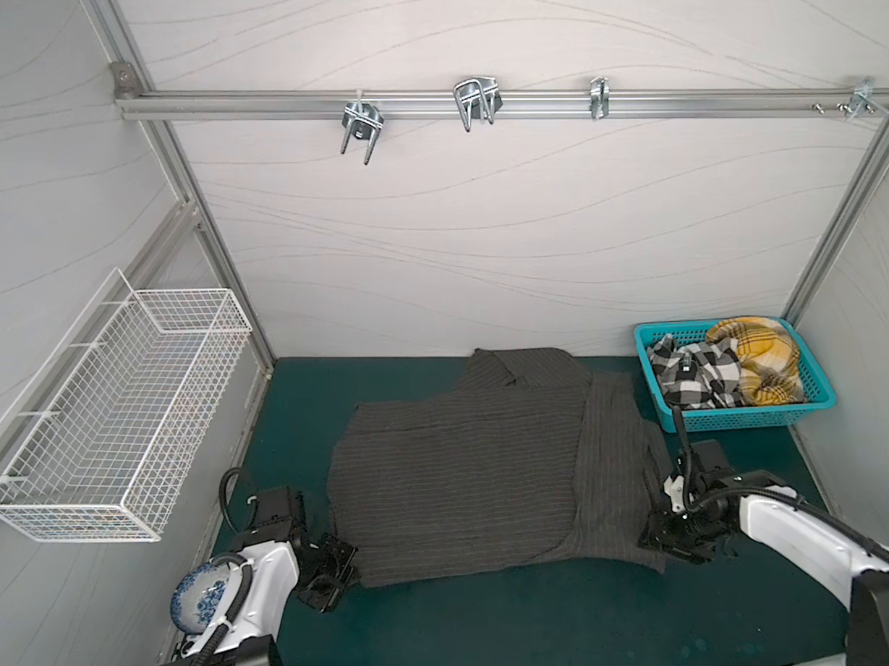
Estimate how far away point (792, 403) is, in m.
1.064
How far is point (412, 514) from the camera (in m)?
0.977
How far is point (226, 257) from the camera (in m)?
1.051
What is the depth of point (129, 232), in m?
0.812
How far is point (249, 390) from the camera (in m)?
1.216
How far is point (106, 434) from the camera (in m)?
0.705
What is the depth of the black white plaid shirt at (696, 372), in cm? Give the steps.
Edge pixels: (653, 375), (740, 368)
Actual span ≈ 18.2 cm
Span in the image = √((740 − 653)² + (375 − 368)²) = 87 px
Focal length ≈ 530 px
Distance = focal length × actual span ÷ span in the image = 530 × 18.2 ÷ 87 = 110.9 cm
